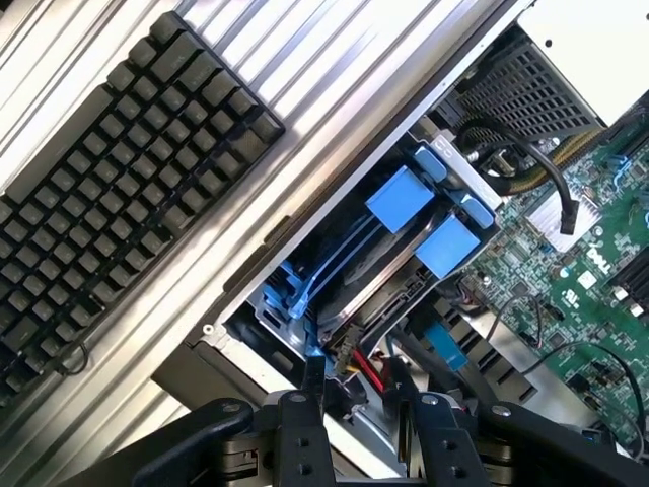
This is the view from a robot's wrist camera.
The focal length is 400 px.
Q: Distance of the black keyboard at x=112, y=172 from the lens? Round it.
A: 0.30 metres.
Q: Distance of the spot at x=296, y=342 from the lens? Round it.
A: 0.20 metres.
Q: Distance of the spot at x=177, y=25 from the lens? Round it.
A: 0.29 metres.
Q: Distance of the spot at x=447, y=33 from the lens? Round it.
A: 0.32 metres.
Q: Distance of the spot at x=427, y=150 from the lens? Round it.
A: 0.17 metres.
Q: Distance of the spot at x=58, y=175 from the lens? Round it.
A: 0.30 metres.
